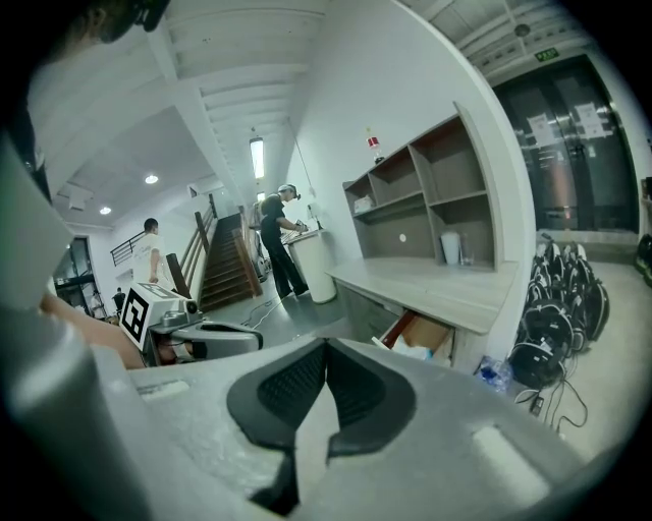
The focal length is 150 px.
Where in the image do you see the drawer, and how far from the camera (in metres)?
(424, 331), 0.452 metres

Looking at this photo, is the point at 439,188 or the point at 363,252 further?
the point at 363,252

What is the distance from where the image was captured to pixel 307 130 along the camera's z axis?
1.527 meters

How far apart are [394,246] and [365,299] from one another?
478 mm

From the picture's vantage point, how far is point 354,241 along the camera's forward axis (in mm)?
1472

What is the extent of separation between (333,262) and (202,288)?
3.016m

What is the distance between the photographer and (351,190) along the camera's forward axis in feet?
3.594

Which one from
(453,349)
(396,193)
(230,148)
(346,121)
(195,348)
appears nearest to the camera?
(195,348)

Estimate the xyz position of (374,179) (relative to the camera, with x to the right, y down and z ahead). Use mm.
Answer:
(273, -488, 825)

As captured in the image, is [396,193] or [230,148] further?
[230,148]

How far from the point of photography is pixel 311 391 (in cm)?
8.2

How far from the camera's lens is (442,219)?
609 mm

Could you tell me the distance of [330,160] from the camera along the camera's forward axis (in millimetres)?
1339

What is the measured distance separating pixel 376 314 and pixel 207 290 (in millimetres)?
3444

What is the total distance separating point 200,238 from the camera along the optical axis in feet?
11.778

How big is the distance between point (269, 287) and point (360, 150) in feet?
9.341

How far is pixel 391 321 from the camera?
973mm

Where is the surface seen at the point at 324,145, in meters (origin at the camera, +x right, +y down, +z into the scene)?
(-0.038, -1.182, 1.331)
